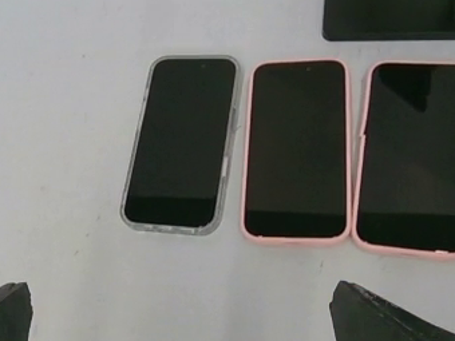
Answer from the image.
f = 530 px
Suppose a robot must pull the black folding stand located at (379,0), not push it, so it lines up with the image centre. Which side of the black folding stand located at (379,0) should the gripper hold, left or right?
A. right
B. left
B. left
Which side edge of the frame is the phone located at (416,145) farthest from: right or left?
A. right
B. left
B. left
